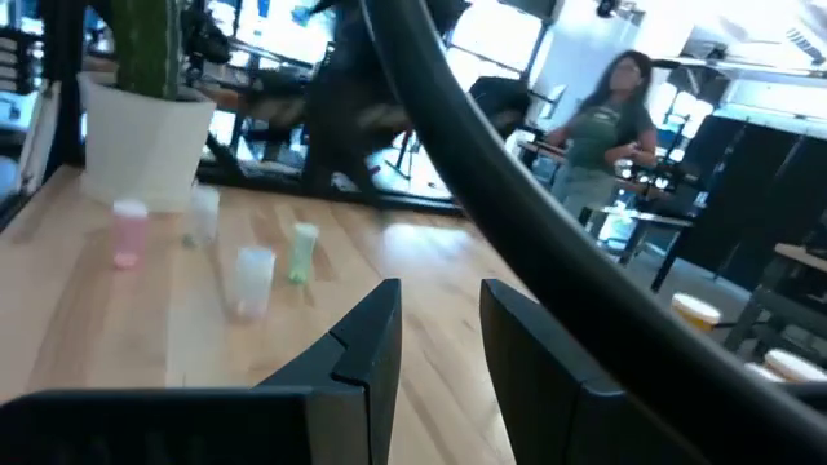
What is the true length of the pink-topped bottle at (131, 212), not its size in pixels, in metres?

0.066 m

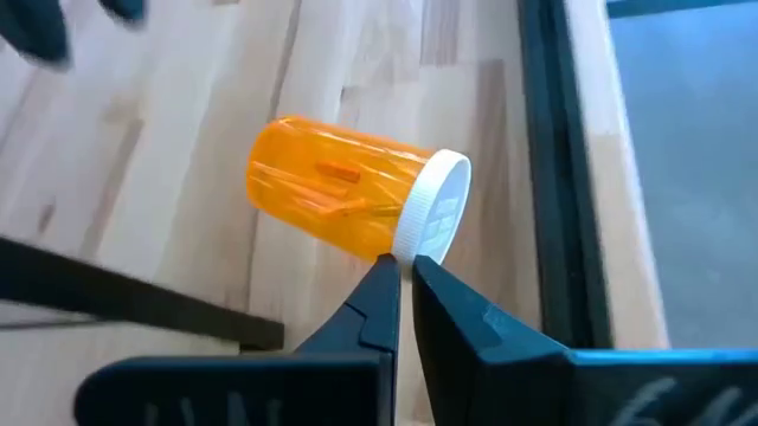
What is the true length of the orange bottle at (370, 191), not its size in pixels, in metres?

0.074 m

